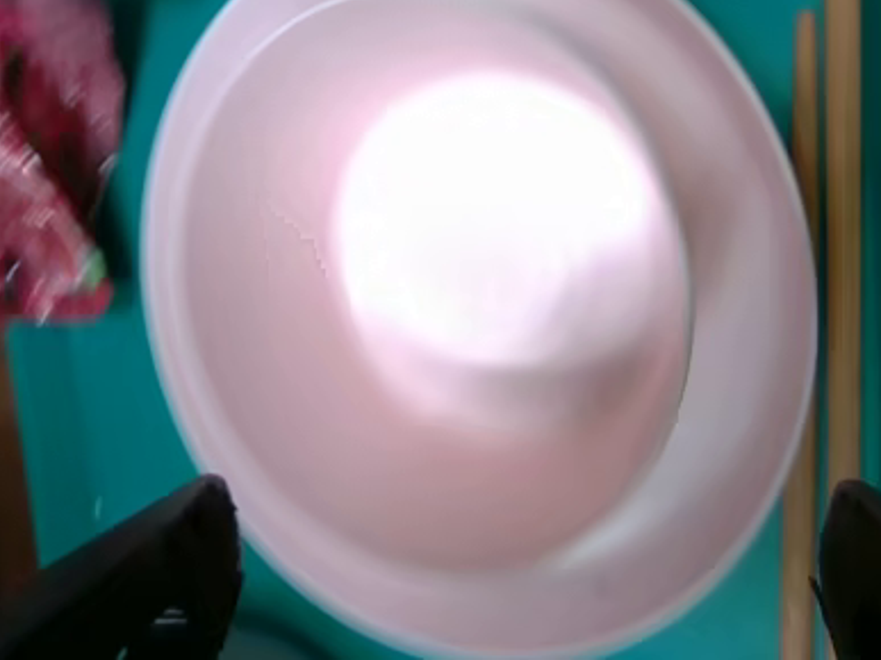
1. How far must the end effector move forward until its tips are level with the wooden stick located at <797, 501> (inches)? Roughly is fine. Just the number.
2
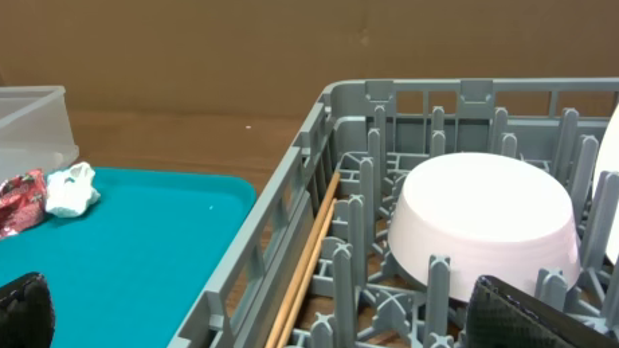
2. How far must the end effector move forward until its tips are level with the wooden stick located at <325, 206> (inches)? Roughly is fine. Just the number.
10
